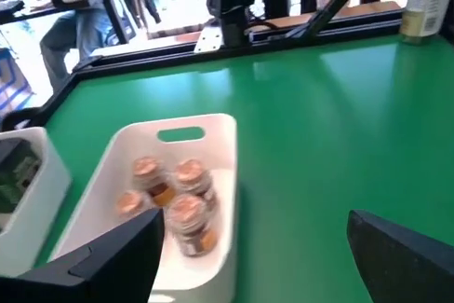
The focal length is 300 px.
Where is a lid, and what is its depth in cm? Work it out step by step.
Location: (191, 169)
Opposite edges: (176, 175), (205, 168)
Size in pixels = sqrt((205 - 176)^2 + (175 - 168)^2) = 30 px
True size ≈ 3.0 cm
Distance = focal length * true size / size in pixels = 300 * 3.0 / 30 = 30.0 cm
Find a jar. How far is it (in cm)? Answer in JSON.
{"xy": [188, 214], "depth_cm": 27.0}
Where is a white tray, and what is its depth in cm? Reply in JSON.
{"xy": [193, 293], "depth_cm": 20.6}
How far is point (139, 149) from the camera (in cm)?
36.5
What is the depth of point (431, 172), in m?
0.321
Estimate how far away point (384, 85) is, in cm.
44.6
